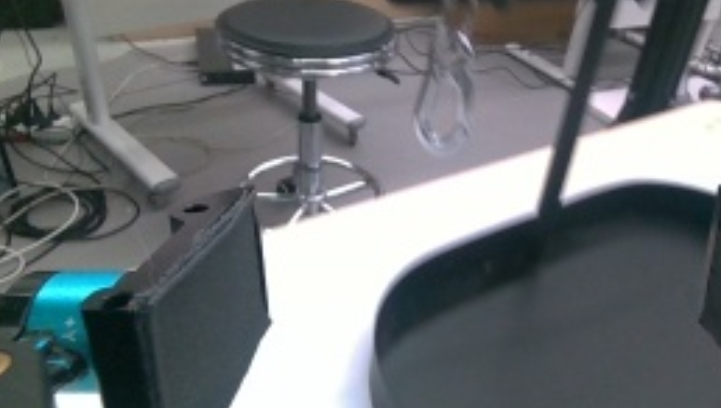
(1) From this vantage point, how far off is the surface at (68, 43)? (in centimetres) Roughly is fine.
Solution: 212 centimetres, roughly.
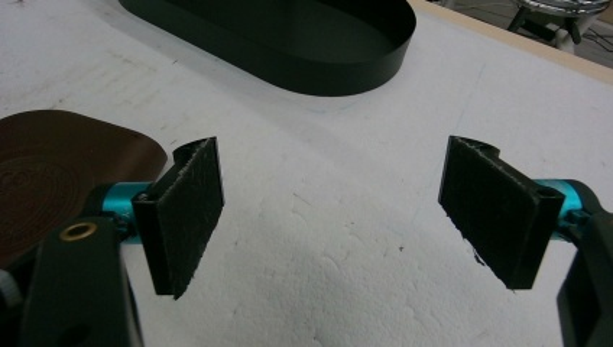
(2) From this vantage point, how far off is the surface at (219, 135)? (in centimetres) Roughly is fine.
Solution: 20 centimetres, roughly.
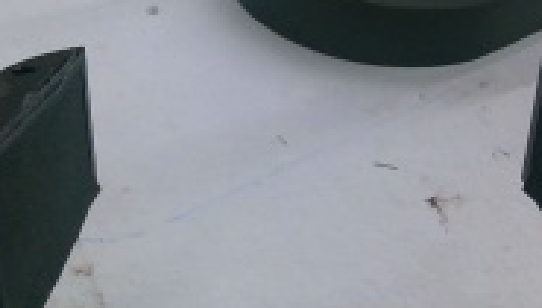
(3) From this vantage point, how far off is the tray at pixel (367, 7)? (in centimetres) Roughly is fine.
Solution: 25 centimetres, roughly.
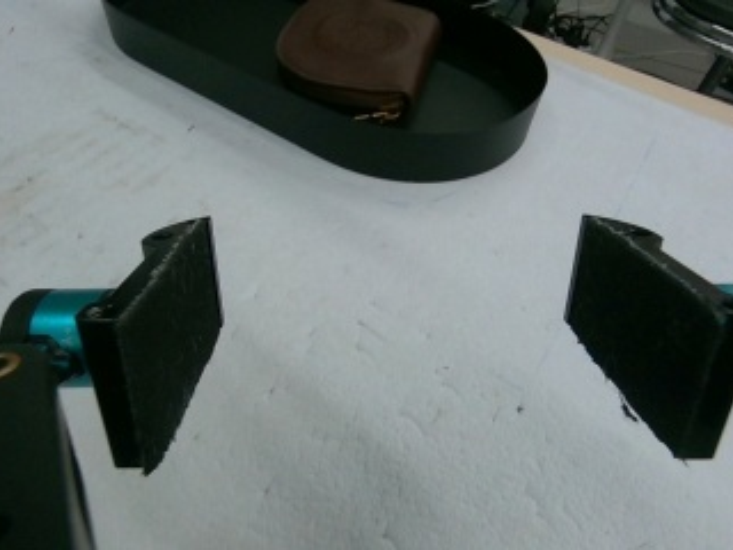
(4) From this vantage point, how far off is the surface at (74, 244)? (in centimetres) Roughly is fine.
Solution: 20 centimetres, roughly.
